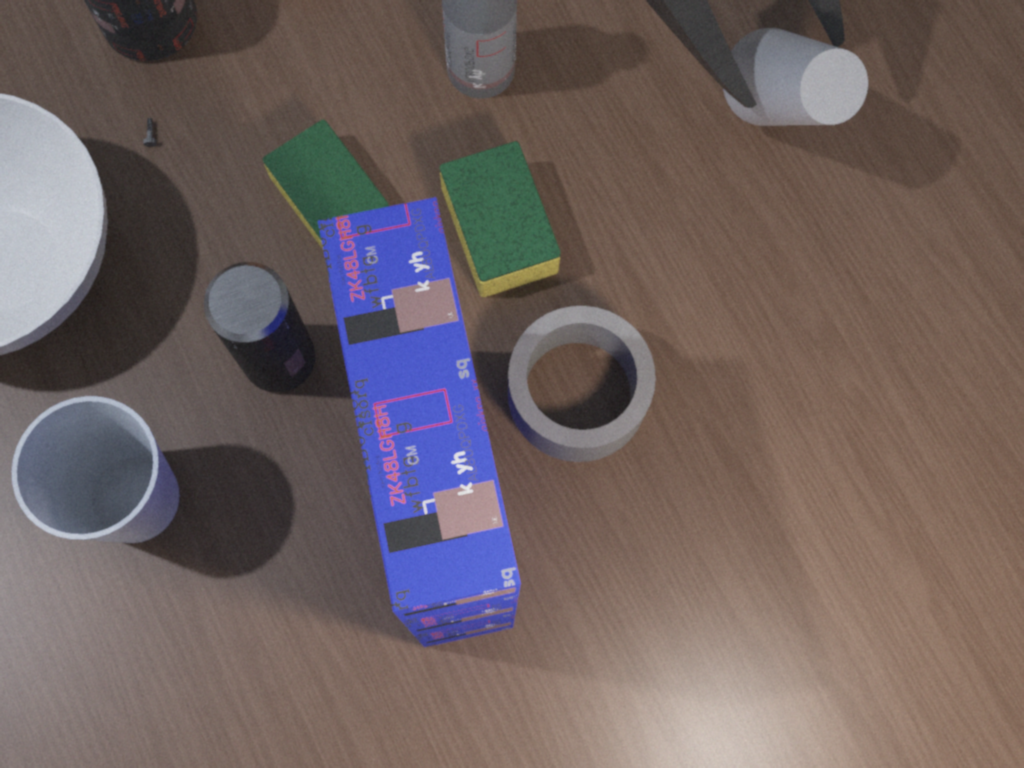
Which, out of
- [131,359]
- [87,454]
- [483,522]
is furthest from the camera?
[131,359]

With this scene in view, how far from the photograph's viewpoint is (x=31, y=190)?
96.0 cm

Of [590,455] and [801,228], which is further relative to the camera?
[801,228]

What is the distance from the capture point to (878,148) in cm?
98.8

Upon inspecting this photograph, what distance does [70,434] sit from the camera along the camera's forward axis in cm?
84.7

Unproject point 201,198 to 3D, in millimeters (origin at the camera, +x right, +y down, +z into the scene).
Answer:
(-232, -139, 971)

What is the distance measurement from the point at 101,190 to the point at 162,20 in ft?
0.503

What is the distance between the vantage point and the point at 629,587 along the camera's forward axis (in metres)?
0.901

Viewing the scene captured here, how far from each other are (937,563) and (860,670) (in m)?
0.094

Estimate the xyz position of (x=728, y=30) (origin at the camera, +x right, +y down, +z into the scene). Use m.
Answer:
(0.169, -0.275, 1.012)

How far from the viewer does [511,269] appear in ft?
3.009

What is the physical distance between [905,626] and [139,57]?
0.699 metres

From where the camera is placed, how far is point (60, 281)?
0.946 m

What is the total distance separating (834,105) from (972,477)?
28.2 cm

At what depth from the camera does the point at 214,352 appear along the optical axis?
94.1 cm

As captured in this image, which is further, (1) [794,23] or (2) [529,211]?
(1) [794,23]

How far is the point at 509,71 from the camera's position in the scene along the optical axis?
0.977 metres
